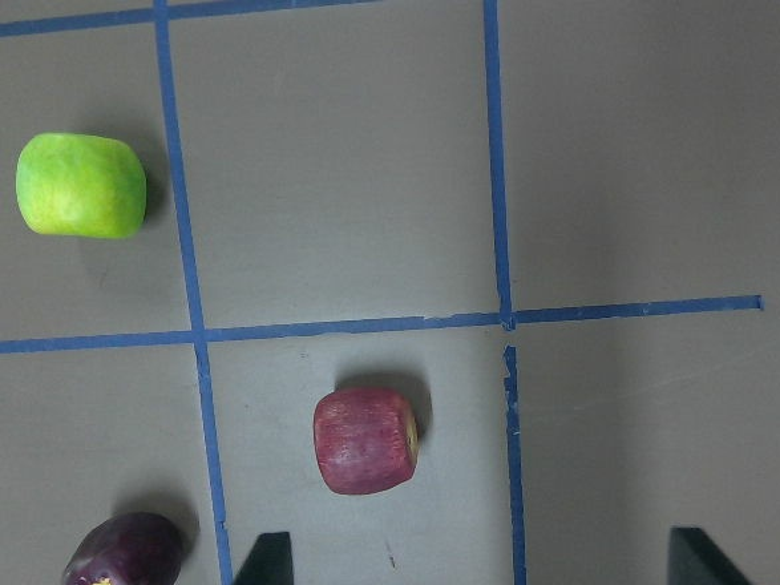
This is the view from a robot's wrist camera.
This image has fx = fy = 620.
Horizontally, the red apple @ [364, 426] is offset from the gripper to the left.
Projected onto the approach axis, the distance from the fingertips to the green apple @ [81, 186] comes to twenty-six centimetres.
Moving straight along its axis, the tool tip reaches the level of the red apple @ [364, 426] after twenty-six centimetres.
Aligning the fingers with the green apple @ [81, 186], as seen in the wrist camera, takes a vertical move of twelve centimetres up.
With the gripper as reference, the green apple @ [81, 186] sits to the left.
